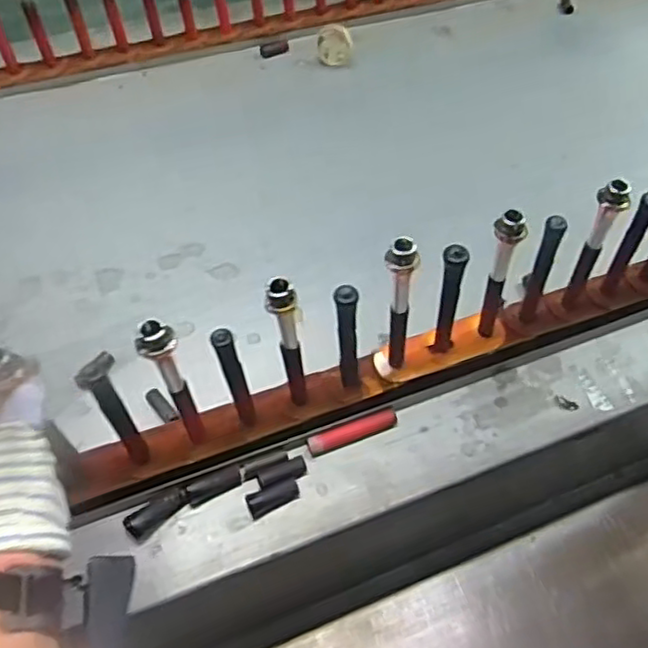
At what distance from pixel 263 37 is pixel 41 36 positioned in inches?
12.90

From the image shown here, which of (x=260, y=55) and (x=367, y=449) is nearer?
(x=367, y=449)

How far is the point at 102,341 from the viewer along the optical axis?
743 mm

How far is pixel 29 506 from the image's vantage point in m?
0.422

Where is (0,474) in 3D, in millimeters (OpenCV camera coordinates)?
(-196, 92, 425)

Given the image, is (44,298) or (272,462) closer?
(272,462)

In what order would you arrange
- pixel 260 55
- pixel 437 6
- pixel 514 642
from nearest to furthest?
1. pixel 514 642
2. pixel 260 55
3. pixel 437 6

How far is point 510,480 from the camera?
28.55 inches

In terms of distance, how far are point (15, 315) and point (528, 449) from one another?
57.9 cm

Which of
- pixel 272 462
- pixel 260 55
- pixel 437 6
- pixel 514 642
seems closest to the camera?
pixel 272 462

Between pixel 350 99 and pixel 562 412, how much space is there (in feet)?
2.158

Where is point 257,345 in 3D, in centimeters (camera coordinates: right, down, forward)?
(-7.2, 2.3, 73.6)

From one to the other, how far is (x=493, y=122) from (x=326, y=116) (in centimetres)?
28.1

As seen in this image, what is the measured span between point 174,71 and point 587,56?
2.685 feet

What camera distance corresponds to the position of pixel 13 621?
39.0 cm

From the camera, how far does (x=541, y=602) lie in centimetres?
75.0

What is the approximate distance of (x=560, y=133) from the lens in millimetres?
1076

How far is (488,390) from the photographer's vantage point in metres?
0.704

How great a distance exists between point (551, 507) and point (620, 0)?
1130 millimetres

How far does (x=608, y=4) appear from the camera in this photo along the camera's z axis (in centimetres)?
131.9

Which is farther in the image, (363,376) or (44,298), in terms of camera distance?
(44,298)

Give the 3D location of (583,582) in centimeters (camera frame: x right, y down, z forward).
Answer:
(30.5, 30.3, 75.2)

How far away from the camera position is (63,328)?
75.6cm
